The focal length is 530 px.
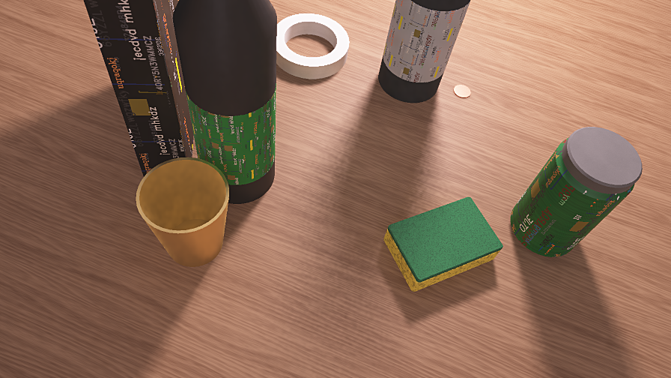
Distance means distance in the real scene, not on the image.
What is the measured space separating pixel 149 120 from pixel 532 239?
0.441 meters

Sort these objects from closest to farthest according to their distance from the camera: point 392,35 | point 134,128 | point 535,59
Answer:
point 134,128 → point 392,35 → point 535,59

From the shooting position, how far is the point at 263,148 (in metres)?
0.560

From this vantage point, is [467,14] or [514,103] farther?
[467,14]

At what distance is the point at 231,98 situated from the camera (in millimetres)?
477

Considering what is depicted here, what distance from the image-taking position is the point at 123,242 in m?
0.582

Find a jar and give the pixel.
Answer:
[575, 190]

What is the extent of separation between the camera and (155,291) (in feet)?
1.823

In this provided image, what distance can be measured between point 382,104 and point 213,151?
281 millimetres

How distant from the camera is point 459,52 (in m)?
0.814

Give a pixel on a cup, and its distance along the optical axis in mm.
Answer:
(185, 208), 585 mm

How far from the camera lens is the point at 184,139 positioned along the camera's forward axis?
0.592m

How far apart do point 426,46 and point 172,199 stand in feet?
1.164

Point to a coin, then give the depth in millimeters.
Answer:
(462, 91), 764 millimeters

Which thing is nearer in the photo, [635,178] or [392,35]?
[635,178]

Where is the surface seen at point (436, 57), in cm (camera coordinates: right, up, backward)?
(12.8, 16.7, -67.7)

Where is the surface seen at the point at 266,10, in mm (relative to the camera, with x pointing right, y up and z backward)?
(-58, 149, -442)

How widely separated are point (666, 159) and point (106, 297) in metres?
0.735

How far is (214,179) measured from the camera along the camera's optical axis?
1.776 feet

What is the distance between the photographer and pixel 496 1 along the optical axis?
894 millimetres
